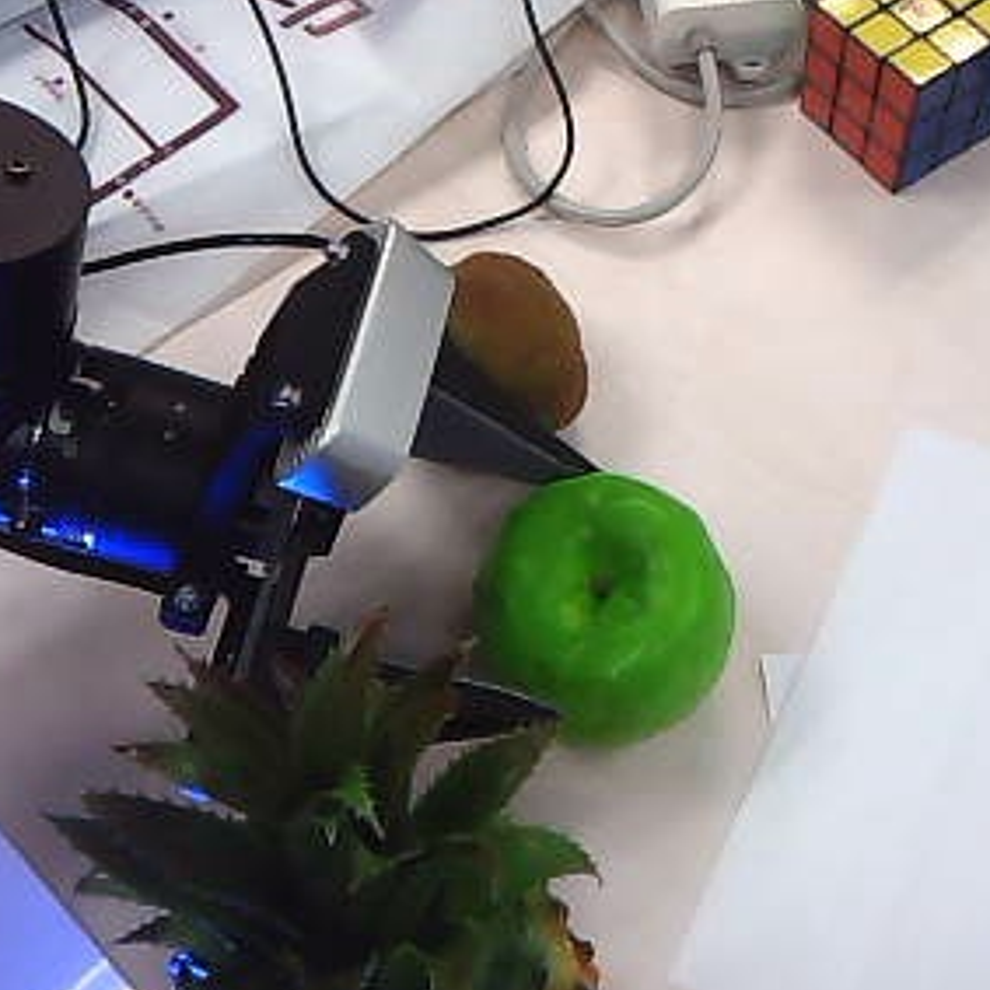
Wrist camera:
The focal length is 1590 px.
Q: If the coloured cube at x=914, y=43 were spun around to face directly toward the apple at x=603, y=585, which side of the picture would it be facing, right or left?
A: left
Q: If a spotlight sweeping sideways lit the apple first and then the coloured cube at x=914, y=43, which way was it moving, left or right?
A: right
Q: Suppose the pineapple and a cup placed at the exact middle of the image trade positions. Which way does the cup travel, left or right?
A: left
Q: In a list sorted by increasing x-coordinate, would an object exactly at the image centre come after or before the pineapple?
A: after
